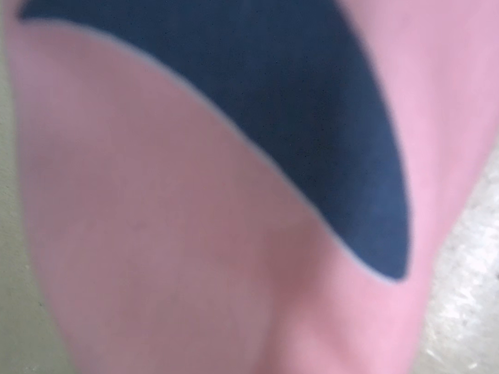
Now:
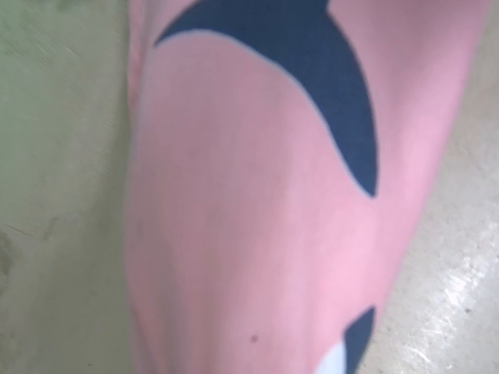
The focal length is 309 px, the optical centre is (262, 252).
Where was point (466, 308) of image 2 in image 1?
[498, 273]
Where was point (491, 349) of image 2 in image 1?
out of view
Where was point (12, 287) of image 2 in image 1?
out of view
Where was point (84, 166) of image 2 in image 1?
out of view
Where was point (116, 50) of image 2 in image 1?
out of view
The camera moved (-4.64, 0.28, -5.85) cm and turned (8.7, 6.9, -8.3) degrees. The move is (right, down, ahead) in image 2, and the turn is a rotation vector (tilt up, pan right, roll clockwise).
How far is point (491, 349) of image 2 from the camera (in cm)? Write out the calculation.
Match in image 1: out of view, so can't triangulate
Depth by eye ≈ 15.4 cm
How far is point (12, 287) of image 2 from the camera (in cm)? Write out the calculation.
Match in image 1: out of view, so can't triangulate
Depth by eye ≈ 19.7 cm
